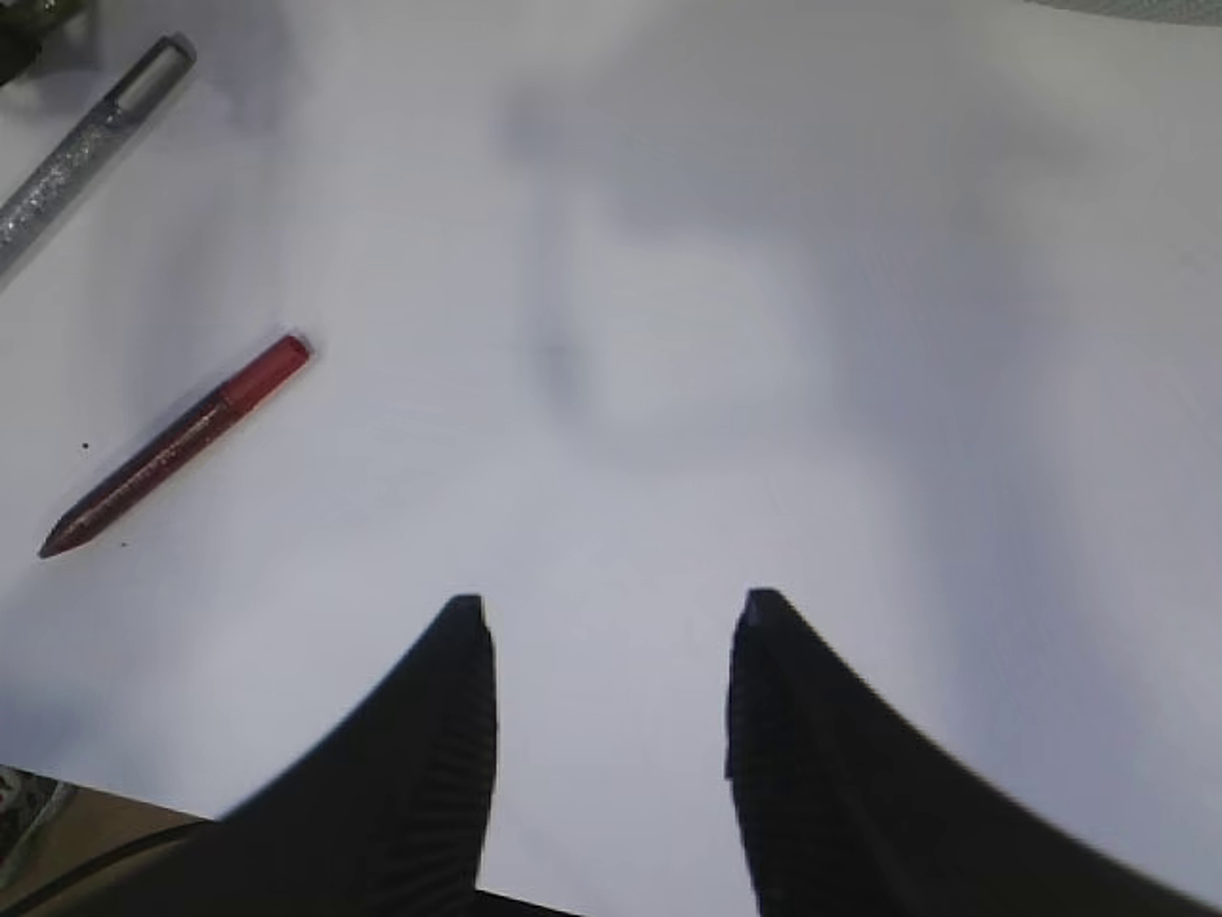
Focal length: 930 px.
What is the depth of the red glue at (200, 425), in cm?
36.3
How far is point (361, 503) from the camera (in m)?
0.357
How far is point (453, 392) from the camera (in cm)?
34.8
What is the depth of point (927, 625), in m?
0.333
